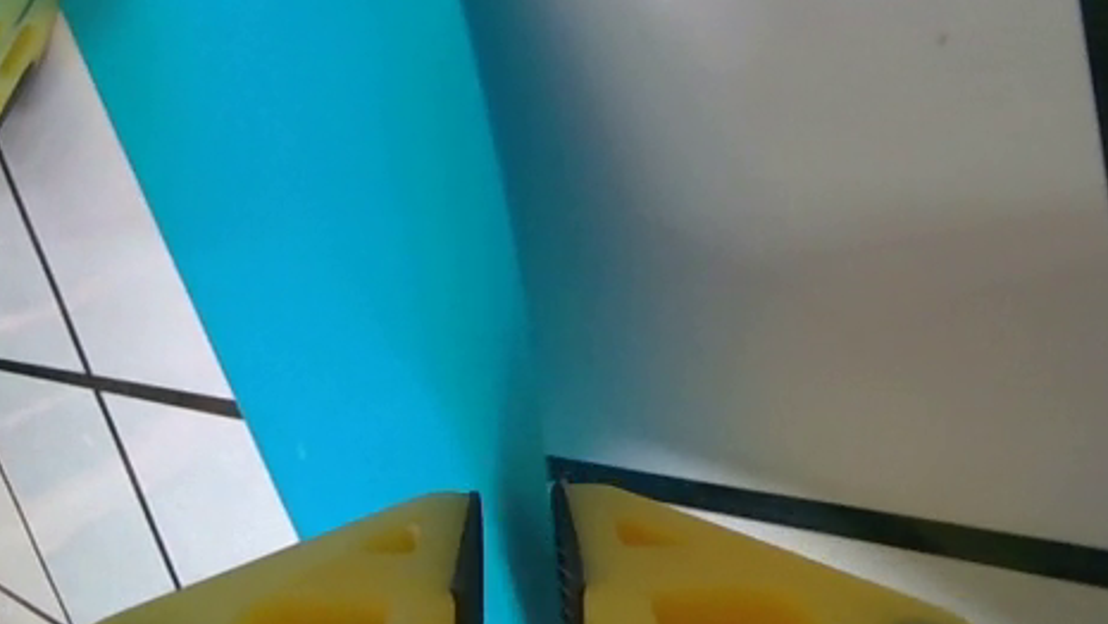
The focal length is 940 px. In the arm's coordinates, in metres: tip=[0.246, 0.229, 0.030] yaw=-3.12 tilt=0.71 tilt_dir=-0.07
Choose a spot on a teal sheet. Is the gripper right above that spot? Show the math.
Teal sheet: pixel (263, 5)
Where the gripper would land: (628, 437)
Error right in the picture ≈ -0.053 m
Error up in the picture ≈ 0.043 m
Picture right, in the arm's axes = (cos(yaw), sin(yaw)) = (cos(-3.12), sin(-3.12)) = (-1.000, -0.022)
Picture up, in the arm's axes = (-sin(yaw), cos(yaw)) = (0.022, -1.000)
Move = error right × picture right + error up × picture up = -0.053 × (-1.000, -0.022) + 0.043 × (0.022, -1.000) = (0.054, -0.042) m
New position = tip + move = (0.246, 0.229) + (0.054, -0.042) = (0.300, 0.187) m
Length of the move = √(0.054² + (-0.042)²) = 0.068 m
Lined up (within 0.02 m)? 0.068 ≥ 0.02, so no
